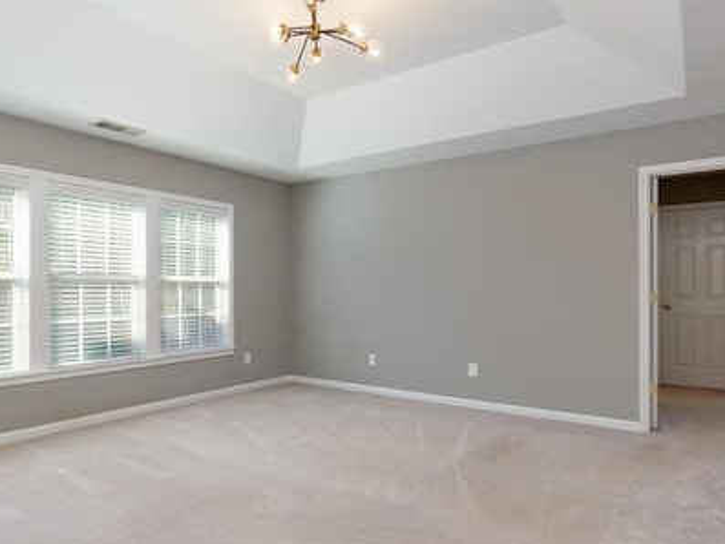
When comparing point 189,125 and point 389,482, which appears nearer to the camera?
point 389,482

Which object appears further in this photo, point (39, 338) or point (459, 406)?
point (459, 406)

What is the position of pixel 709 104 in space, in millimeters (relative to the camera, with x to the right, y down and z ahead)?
(2443, -1177, 4188)

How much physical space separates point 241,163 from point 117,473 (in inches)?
132

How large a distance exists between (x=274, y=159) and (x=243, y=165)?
14.7 inches

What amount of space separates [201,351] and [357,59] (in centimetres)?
320

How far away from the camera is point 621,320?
468 centimetres

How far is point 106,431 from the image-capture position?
4116 millimetres

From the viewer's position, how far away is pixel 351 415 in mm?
4875

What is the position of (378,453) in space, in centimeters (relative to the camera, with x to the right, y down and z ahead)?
(10, 129, 375)

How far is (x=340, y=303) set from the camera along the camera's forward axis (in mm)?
6209

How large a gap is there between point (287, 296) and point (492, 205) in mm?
2683

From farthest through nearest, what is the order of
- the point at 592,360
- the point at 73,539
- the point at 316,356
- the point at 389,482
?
the point at 316,356 > the point at 592,360 > the point at 389,482 > the point at 73,539

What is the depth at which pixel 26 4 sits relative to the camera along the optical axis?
3.03 meters

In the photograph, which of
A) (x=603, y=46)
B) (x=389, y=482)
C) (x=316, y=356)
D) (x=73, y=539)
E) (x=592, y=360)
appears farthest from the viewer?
(x=316, y=356)

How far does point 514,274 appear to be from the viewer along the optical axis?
17.0 feet

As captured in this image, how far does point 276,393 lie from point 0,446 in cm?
276

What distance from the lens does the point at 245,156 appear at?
17.1 feet

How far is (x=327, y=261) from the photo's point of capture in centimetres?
632

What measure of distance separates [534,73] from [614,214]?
1381 mm

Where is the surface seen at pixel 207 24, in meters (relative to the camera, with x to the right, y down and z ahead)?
(-1.06, -1.66, 3.61)

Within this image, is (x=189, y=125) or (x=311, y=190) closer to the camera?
(x=189, y=125)

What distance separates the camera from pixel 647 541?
99.7 inches
